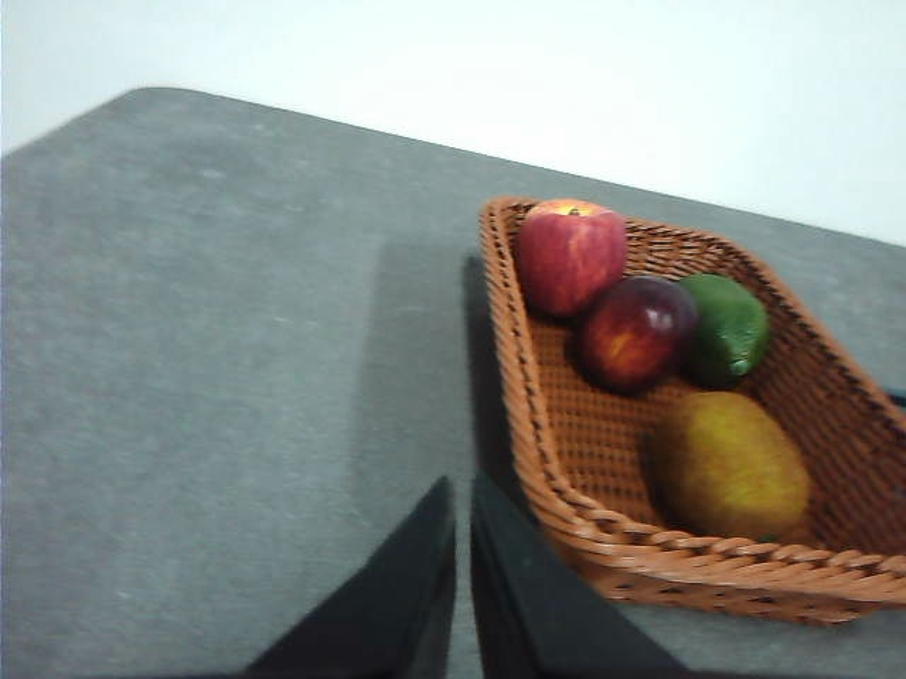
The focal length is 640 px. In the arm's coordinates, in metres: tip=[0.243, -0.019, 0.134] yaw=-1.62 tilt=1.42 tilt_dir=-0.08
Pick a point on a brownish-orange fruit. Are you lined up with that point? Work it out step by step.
Brownish-orange fruit: at (729, 464)
Spot straight below the gripper: below the image
Gap right in the image ~ 0.124 m
Gap up in the image ~ 0.112 m
Image right, in the arm's axes = (cos(yaw), sin(yaw)) = (cos(-1.62), sin(-1.62)) = (-0.049, -0.999)
Image up, in the arm's axes = (-sin(yaw), cos(yaw)) = (0.999, -0.049)
Move = gap right * image right + gap up * image up = 0.124 * (-0.049, -0.999) + 0.112 * (0.999, -0.049) = (0.106, -0.129) m
New position = tip + move = (0.243, -0.019) + (0.106, -0.129) = (0.349, -0.148) m
Length of the move = sqrt(0.106**2 + (-0.129)**2) = 0.167 m
Lined up (within 0.02 m)? 0.167 >= 0.02, so no
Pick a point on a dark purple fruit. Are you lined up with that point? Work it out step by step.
Dark purple fruit: at (633, 331)
Spot straight below the gripper: below the image
Gap right in the image ~ 0.099 m
Gap up in the image ~ 0.196 m
Image right, in the arm's axes = (cos(yaw), sin(yaw)) = (cos(-1.62), sin(-1.62)) = (-0.049, -0.999)
Image up, in the arm's axes = (-sin(yaw), cos(yaw)) = (0.999, -0.049)
Move = gap right * image right + gap up * image up = 0.099 * (-0.049, -0.999) + 0.196 * (0.999, -0.049) = (0.191, -0.109) m
New position = tip + move = (0.243, -0.019) + (0.191, -0.109) = (0.434, -0.128) m
Length of the move = sqrt(0.191**2 + (-0.109)**2) = 0.220 m
Lined up (within 0.02 m)? 0.220 >= 0.02, so no
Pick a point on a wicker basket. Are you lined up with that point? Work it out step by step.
Wicker basket: at (595, 467)
Spot straight below the gripper: below the image
Gap right in the image ~ 0.083 m
Gap up in the image ~ 0.141 m
Image right, in the arm's axes = (cos(yaw), sin(yaw)) = (cos(-1.62), sin(-1.62)) = (-0.049, -0.999)
Image up, in the arm's axes = (-sin(yaw), cos(yaw)) = (0.999, -0.049)
Move = gap right * image right + gap up * image up = 0.083 * (-0.049, -0.999) + 0.141 * (0.999, -0.049) = (0.137, -0.090) m
New position = tip + move = (0.243, -0.019) + (0.137, -0.090) = (0.380, -0.109) m
Length of the move = sqrt(0.137**2 + (-0.090)**2) = 0.164 m
Lined up (within 0.02 m)? 0.164 >= 0.02, so no
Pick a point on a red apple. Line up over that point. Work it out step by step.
Red apple: at (571, 255)
Spot straight below the gripper: below the image
Gap right in the image ~ 0.071 m
Gap up in the image ~ 0.253 m
Image right, in the arm's axes = (cos(yaw), sin(yaw)) = (cos(-1.62), sin(-1.62)) = (-0.049, -0.999)
Image up, in the arm's axes = (-sin(yaw), cos(yaw)) = (0.999, -0.049)
Move = gap right * image right + gap up * image up = 0.071 * (-0.049, -0.999) + 0.253 * (0.999, -0.049) = (0.249, -0.083) m
New position = tip + move = (0.243, -0.019) + (0.249, -0.083) = (0.492, -0.102) m
Length of the move = sqrt(0.249**2 + (-0.083)**2) = 0.262 m
Already lined up (within 0.02 m)? 0.262 >= 0.02, so no
